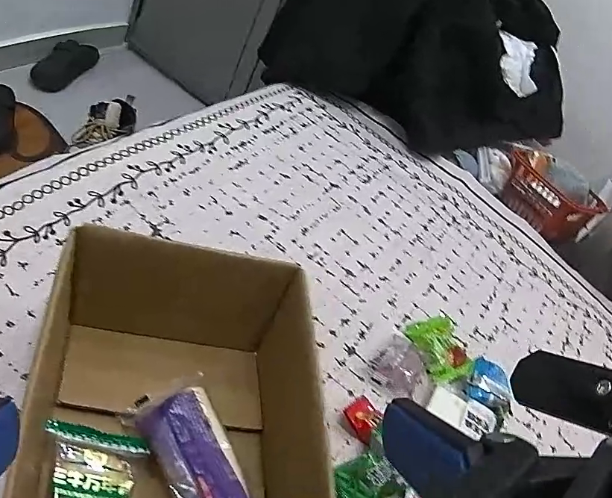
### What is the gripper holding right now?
Nothing that can be seen

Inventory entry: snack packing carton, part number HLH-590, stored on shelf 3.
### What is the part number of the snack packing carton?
HLH-590

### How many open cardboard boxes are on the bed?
There is one open cardboard box.

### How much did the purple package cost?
Can't tell from the photo

### Relative to the camera, is the cardboard box at <287, 340> farther off than the spot at pixel <86, 72>? Answer yes or no.
no

